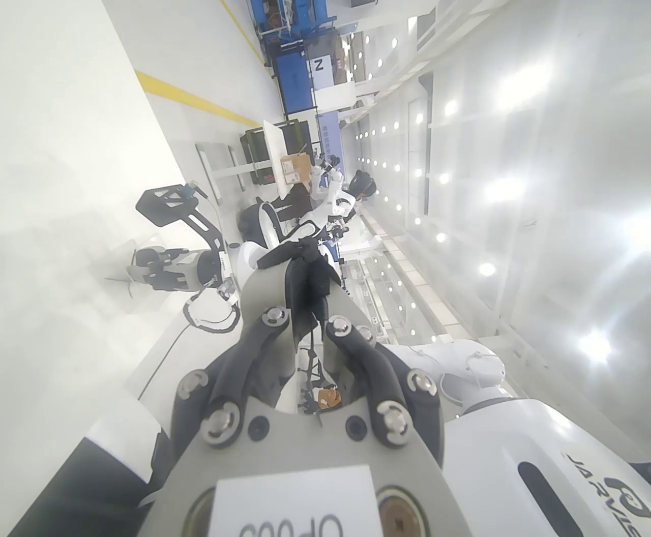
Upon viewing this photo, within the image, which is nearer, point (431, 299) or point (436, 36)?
point (436, 36)

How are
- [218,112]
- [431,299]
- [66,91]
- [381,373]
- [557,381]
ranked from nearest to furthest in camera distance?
[381,373], [66,91], [218,112], [557,381], [431,299]

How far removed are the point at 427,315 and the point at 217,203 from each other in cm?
563.2

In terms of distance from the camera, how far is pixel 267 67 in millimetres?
4980

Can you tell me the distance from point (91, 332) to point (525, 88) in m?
5.65

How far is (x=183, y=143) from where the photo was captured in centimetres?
169.7

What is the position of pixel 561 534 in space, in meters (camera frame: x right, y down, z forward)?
(0.267, 0.288, 0.244)

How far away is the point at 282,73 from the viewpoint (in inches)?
199.06

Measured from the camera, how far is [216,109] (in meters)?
2.33

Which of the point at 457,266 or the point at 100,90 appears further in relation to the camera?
the point at 457,266

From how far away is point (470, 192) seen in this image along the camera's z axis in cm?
468.9

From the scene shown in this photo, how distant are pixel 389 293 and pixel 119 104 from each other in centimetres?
651.7

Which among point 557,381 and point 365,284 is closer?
point 557,381

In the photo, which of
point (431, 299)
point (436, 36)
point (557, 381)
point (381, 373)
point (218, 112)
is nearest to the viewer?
point (381, 373)

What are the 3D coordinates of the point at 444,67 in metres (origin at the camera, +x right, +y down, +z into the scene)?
(2.760, -4.194, 4.774)

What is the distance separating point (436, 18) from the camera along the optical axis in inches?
174.71

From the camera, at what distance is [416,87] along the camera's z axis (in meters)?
5.60

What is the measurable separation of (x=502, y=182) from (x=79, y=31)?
542.3 centimetres

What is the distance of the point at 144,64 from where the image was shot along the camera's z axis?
4.661 ft

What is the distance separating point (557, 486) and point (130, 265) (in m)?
0.64

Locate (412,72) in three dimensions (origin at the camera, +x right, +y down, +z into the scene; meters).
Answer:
(2.339, -4.573, 5.356)

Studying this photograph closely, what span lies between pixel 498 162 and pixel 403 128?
3.17 meters

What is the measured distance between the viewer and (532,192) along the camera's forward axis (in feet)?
12.06
